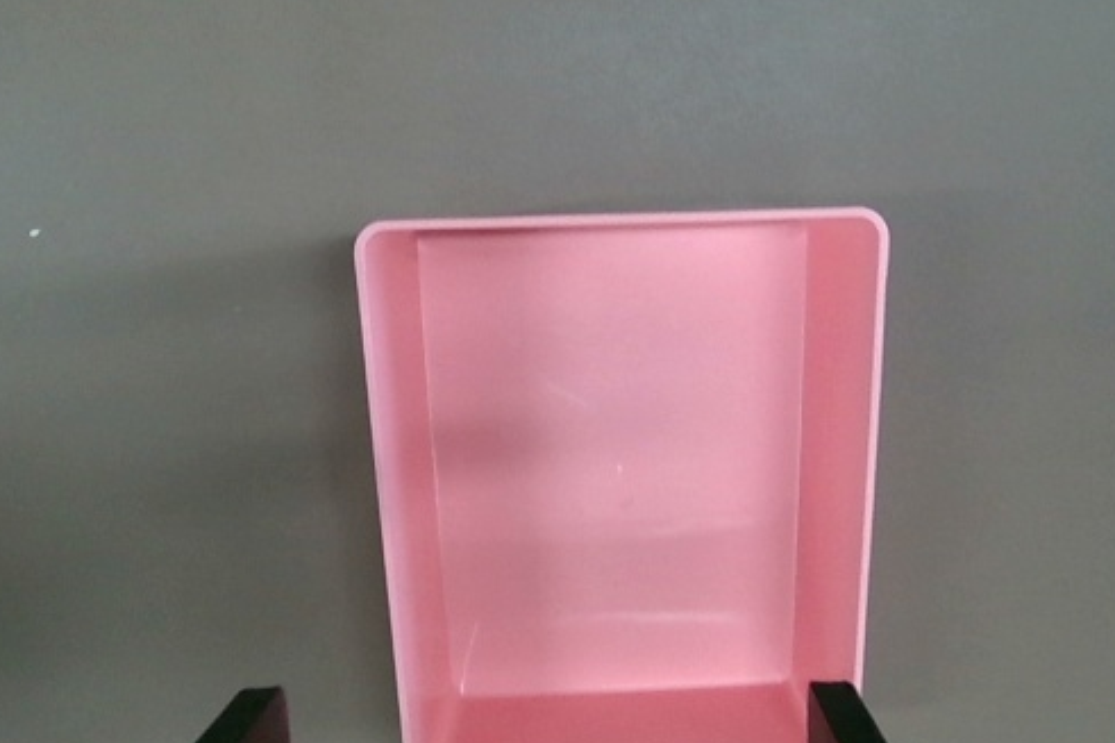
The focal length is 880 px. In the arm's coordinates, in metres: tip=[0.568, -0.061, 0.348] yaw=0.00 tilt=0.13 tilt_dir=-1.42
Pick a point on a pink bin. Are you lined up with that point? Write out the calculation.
Pink bin: at (623, 512)
Spot straight below the gripper: (569, 334)
Offset right in the image ≈ 0.031 m
Offset up in the image ≈ -0.110 m
Image right, in the arm's axes = (cos(yaw), sin(yaw)) = (cos(0.00), sin(0.00)) = (1.000, 0.000)
Image up, in the arm's axes = (-sin(yaw), cos(yaw)) = (0.000, 1.000)
Move = offset right × image right + offset up × image up = 0.031 × (1.000, 0.000) + (-0.110) × (0.000, 1.000) = (0.031, -0.110) m
Goal = tip + move = (0.568, -0.061) + (0.031, -0.110) = (0.599, -0.171) m
Distance to move = √(0.031² + (-0.110)²) = 0.114 m
Lined up (within 0.02 m)? 0.114 ≥ 0.02, so no
